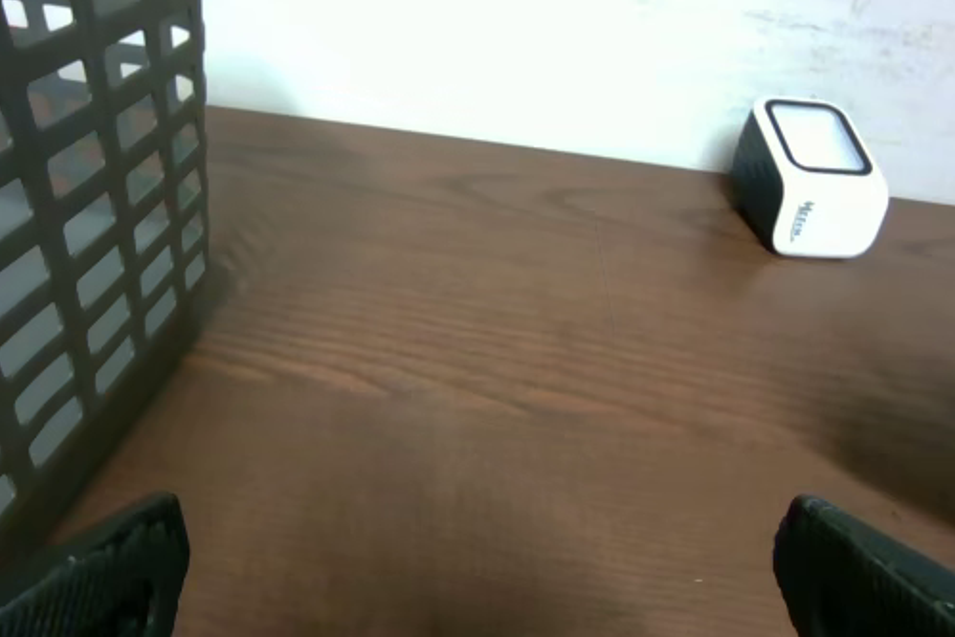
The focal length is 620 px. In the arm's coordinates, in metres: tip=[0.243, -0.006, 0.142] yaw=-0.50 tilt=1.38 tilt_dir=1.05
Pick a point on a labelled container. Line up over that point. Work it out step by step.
Labelled container: at (37, 182)
Going straight down, the gripper lands: below the image
Offset right in the image: about -0.130 m
Offset up in the image: about 0.113 m
Image right, in the arm's axes = (cos(yaw), sin(yaw)) = (cos(-0.50), sin(-0.50)) = (0.878, -0.479)
Image up, in the arm's axes = (-sin(yaw), cos(yaw)) = (0.479, 0.878)
Move = offset right * image right + offset up * image up = -0.130 * (0.878, -0.479) + 0.113 * (0.479, 0.878) = (-0.060, 0.161) m
Goal = tip + move = (0.243, -0.006) + (-0.060, 0.161) = (0.183, 0.155) m
Length of the move = sqrt((-0.060)^2 + 0.161^2) = 0.172 m
Lined up already (within 0.02 m)? 0.172 >= 0.02, so no
